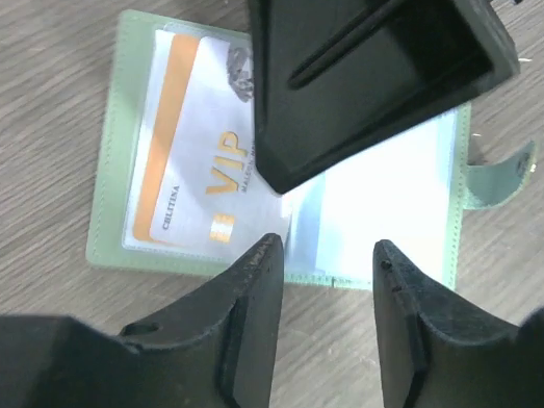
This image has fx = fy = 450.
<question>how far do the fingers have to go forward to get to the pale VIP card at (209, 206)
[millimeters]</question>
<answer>36 millimeters</answer>
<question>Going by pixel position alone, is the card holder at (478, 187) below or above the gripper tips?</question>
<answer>Above</answer>
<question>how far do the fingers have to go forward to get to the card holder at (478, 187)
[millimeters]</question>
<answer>59 millimeters</answer>
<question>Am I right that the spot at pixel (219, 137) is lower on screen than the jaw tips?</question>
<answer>No</answer>
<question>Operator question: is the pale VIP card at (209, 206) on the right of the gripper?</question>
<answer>No</answer>
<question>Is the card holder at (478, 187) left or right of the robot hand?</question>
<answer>Right</answer>
